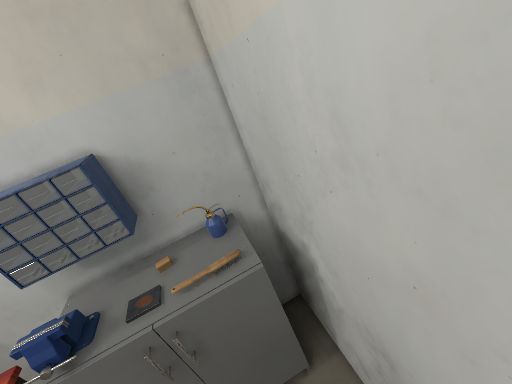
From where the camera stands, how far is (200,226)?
1.139 m

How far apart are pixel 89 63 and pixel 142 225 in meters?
0.632

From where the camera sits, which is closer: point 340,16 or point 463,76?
point 463,76

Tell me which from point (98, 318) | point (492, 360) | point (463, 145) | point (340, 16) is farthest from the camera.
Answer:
point (98, 318)

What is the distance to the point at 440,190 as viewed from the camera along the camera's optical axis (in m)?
0.265

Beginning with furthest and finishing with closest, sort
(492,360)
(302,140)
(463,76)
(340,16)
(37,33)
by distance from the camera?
(37,33), (302,140), (492,360), (340,16), (463,76)

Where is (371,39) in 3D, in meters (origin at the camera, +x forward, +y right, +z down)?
(0.257, 0.126, -0.167)

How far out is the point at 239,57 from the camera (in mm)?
631

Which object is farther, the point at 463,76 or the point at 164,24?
the point at 164,24

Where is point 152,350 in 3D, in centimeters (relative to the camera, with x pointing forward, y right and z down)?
(76.8, -33.8, 51.8)

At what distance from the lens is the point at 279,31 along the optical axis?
16.06 inches

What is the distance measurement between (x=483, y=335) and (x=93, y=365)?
0.946m

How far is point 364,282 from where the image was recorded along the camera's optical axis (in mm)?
566

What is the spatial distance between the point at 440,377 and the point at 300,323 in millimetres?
1055

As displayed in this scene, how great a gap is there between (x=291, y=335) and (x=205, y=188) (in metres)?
0.740

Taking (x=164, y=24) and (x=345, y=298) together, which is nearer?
(x=345, y=298)

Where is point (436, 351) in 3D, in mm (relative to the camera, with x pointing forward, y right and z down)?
(421, 324, 286)

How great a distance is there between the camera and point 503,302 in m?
0.258

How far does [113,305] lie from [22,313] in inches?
18.48

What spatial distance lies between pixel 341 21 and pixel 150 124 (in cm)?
81.1

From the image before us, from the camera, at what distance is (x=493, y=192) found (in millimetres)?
217

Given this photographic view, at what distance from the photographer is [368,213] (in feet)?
1.365

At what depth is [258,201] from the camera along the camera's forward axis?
120.3 cm
